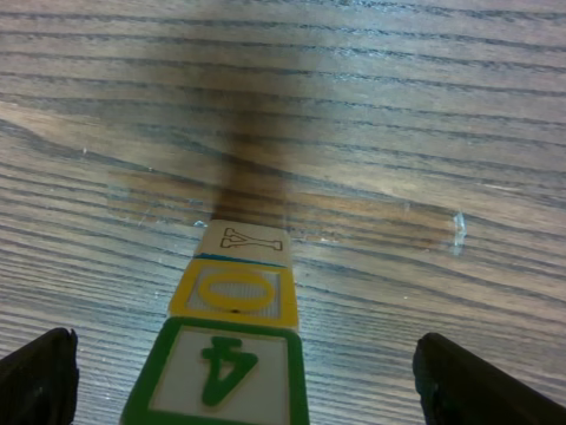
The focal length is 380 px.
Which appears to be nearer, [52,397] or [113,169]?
[52,397]

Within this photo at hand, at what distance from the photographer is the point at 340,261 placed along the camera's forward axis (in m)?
0.147

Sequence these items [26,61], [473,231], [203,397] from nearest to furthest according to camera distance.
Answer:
[203,397], [26,61], [473,231]

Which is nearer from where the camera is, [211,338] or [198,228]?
[211,338]

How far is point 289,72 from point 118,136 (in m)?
0.063

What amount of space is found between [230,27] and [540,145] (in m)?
0.111

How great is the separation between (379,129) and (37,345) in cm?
11.6

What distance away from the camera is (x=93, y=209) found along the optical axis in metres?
0.138

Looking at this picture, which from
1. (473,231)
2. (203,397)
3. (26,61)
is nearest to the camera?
(203,397)

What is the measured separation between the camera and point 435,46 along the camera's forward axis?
12.5 cm

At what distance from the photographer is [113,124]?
0.424 feet

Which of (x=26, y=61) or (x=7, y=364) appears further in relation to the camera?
(x=26, y=61)

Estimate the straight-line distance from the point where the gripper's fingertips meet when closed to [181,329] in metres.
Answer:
0.024

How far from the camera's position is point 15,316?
15.2 cm

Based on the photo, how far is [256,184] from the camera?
0.137 m

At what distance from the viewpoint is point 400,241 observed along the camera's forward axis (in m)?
0.145

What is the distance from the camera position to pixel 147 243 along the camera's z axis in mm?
143

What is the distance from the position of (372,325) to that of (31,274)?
0.138m

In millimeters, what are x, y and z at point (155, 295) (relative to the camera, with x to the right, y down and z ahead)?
(-51, 33, 150)

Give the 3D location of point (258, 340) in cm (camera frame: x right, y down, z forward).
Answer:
(-0.5, 2.6, 7.9)

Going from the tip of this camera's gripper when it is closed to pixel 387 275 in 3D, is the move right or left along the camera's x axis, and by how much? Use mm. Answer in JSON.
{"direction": "right", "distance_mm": 46}

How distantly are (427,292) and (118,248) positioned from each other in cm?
12.0

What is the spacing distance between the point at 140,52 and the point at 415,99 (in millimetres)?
92

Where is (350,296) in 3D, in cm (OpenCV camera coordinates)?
(2.6, 3.3, 15.1)

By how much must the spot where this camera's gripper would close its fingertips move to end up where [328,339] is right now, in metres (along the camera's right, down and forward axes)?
(0.025, 0.017, 0.062)

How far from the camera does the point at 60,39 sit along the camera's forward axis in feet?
0.396

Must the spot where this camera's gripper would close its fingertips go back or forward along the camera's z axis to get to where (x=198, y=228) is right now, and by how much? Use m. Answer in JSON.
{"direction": "forward", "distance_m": 0.047}
